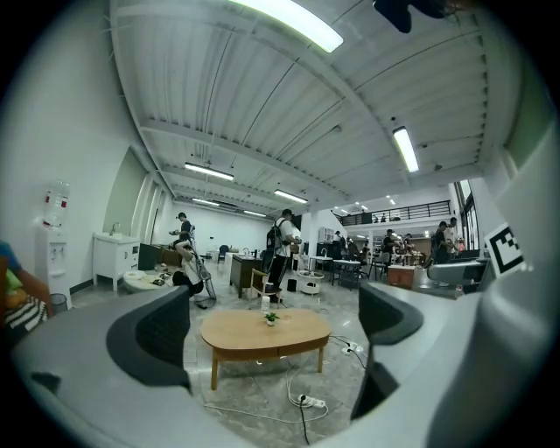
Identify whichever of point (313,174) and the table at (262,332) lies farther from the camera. point (313,174)
